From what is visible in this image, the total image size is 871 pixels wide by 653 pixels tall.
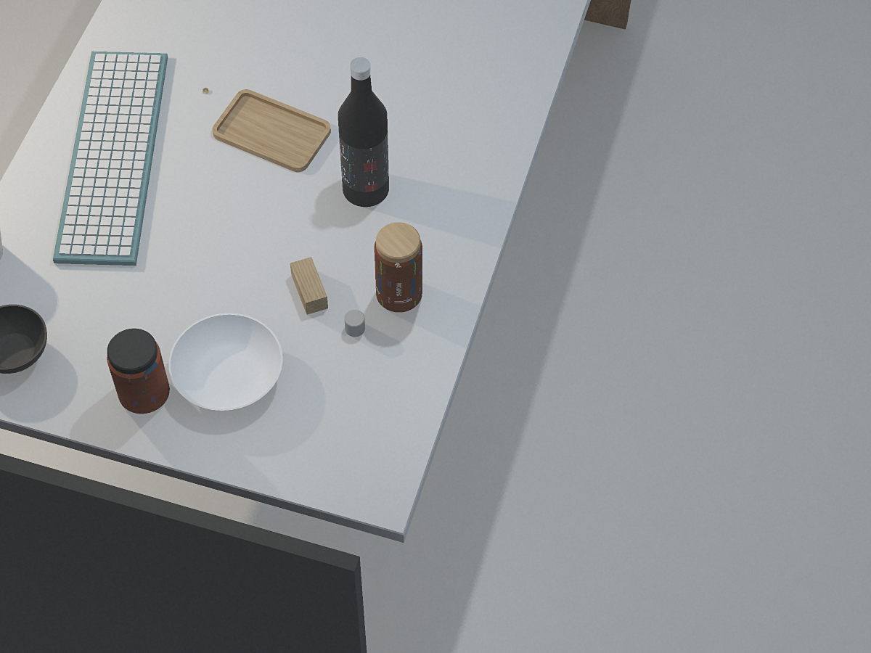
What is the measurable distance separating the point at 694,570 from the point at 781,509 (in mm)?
212

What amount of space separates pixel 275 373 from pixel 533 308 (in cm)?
94.9

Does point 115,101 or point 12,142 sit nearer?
point 115,101

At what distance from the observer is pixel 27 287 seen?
2.545 m

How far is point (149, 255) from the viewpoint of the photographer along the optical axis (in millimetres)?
2580

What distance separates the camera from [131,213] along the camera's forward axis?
260.2 centimetres

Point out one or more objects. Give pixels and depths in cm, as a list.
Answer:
- bottle (364, 140): 249.0 cm
- keyboard (112, 159): 266.3 cm

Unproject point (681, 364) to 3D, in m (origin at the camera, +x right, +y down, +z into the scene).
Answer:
(0.485, 0.075, 3.205)

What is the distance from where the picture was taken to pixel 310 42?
9.258ft

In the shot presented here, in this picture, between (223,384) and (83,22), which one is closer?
(223,384)

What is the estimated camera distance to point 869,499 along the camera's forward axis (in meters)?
3.051

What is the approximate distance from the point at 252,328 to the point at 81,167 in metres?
0.432

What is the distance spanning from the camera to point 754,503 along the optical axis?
3045mm

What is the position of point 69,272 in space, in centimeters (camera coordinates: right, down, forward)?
(-57.6, -8.5, 256.1)

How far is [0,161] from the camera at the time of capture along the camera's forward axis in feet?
11.347

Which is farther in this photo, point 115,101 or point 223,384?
point 115,101

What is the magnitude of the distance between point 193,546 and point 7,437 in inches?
47.87

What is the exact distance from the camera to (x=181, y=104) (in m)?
2.745
